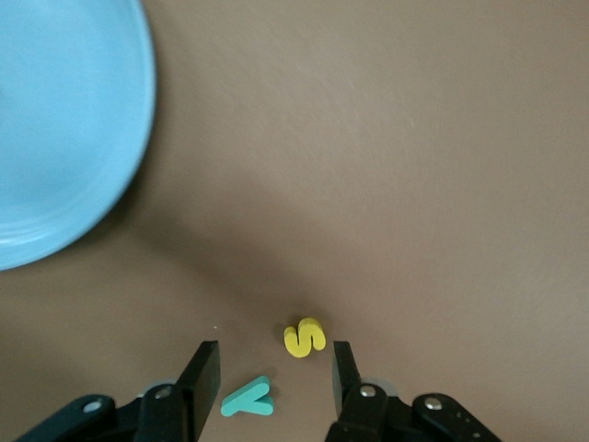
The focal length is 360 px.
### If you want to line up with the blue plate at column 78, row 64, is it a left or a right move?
left

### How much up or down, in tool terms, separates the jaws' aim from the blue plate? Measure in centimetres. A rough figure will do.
up by 14 centimeters

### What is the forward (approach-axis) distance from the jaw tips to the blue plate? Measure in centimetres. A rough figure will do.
3 centimeters

